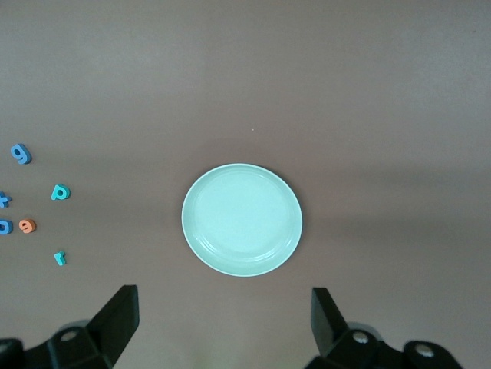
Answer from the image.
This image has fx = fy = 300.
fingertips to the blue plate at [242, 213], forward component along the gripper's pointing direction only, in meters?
0.337 m.

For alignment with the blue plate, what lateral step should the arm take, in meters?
It's 0.006 m right.

